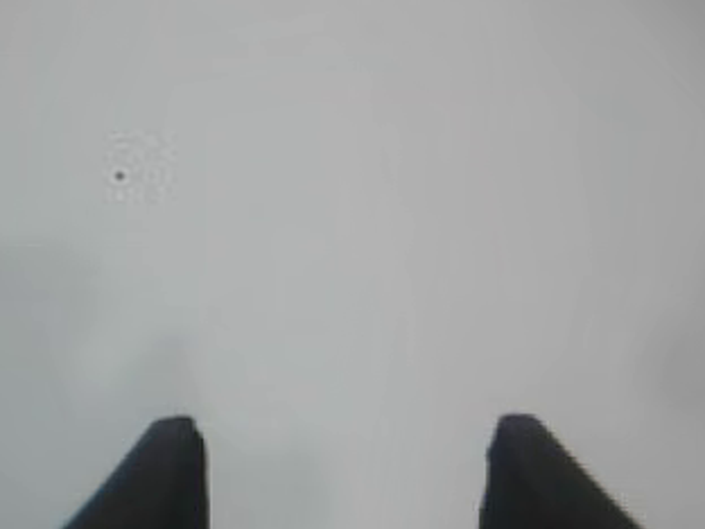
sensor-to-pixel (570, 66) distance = 46.6 cm.
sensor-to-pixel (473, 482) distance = 36.6 cm.
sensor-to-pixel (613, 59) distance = 46.7 cm.
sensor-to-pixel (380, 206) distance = 43.1 cm.
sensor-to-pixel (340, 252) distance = 42.0 cm.
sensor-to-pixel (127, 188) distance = 44.2 cm.
